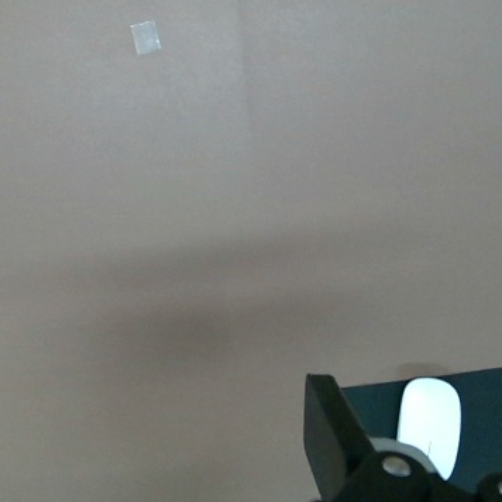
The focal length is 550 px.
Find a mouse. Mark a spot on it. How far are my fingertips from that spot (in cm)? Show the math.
Where the fingertips would meet: at (144, 386), depth ≈ 16.4 cm
Mouse: at (429, 425), depth ≈ 53.0 cm
Ahead = object depth - fingertip depth = 53.0 - 16.4 = 36.6 cm
Right of the fingertips ≈ 25.5 cm
Down from the fingertips ≈ 17.8 cm
Straight-line distance = √(ahead² + right² + down²) = √(36.6² + 25.5² + 17.8²) = 48.0 cm
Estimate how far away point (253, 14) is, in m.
0.524
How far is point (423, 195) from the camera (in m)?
0.530
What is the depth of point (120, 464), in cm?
58.0
